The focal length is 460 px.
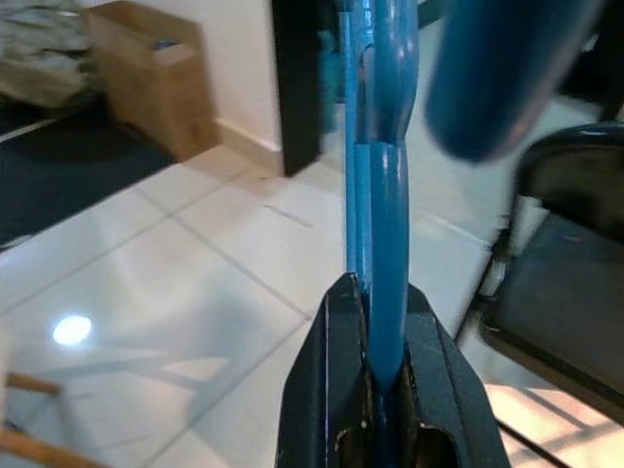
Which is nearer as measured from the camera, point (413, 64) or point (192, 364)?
point (413, 64)

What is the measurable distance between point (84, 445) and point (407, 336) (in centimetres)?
95.5

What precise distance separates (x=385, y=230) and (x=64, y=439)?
0.988 metres

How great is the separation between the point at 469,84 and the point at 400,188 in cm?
2.8

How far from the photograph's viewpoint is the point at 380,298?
69mm

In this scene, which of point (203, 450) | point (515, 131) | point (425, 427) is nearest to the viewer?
point (425, 427)

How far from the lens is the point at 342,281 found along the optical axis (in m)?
0.090

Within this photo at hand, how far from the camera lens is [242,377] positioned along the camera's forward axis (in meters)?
0.935

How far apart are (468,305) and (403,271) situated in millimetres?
648

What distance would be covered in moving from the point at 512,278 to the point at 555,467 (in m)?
0.422

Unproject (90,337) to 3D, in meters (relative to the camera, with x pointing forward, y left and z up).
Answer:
(1.004, 0.482, -0.224)

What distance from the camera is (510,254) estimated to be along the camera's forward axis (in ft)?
2.198

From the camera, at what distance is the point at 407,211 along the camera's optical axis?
6.9 centimetres

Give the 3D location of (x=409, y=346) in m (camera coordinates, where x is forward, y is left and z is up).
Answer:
(0.074, -0.016, -0.018)

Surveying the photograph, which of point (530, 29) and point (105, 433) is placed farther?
point (105, 433)

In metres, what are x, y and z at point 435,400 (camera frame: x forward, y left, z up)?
(0.066, -0.018, -0.024)

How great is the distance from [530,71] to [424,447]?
6.3 cm

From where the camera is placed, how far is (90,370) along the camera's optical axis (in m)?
0.951

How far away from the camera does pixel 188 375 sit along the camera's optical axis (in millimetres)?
939

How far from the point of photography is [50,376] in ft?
3.071

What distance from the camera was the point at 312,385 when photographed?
0.069m

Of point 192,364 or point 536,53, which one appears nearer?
point 536,53

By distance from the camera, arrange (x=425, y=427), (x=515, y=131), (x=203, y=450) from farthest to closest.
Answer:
(x=203, y=450), (x=515, y=131), (x=425, y=427)
